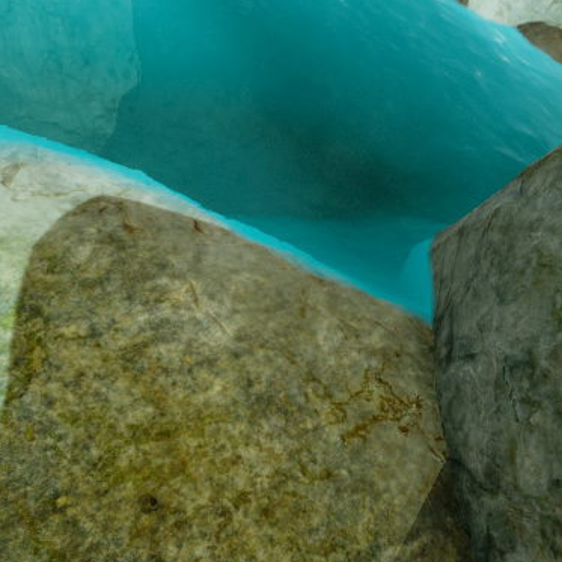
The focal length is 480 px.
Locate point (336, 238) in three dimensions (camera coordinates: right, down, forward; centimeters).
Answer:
(148, -112, 1225)

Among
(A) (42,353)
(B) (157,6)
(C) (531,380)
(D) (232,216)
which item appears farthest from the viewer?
(B) (157,6)

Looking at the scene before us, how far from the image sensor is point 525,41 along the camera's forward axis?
1576cm

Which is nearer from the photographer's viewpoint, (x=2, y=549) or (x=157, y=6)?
(x=2, y=549)

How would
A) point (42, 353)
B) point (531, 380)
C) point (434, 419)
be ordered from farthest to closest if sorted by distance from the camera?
point (434, 419)
point (42, 353)
point (531, 380)

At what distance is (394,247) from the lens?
11672 millimetres

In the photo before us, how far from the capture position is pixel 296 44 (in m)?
15.2

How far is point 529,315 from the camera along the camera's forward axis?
16.6 feet

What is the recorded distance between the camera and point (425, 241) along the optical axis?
869 cm

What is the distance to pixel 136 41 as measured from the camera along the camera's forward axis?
47.7 ft

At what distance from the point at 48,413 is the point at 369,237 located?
28.8 ft

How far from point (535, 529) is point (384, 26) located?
50.5 feet

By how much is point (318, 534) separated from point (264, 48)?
47.5 feet

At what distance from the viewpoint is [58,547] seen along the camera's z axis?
4.60 meters

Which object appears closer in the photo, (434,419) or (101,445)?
(101,445)

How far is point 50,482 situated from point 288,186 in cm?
1203

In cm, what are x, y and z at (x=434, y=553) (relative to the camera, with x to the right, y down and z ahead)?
(168, 289, 528)

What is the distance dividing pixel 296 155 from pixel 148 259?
1084 centimetres

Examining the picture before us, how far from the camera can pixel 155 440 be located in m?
5.23

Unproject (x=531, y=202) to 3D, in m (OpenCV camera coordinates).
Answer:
(3.10, -0.97, 5.53)

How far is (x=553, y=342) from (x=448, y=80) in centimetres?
1390

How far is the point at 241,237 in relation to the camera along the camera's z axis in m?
7.24

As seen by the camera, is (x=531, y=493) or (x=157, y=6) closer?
(x=531, y=493)
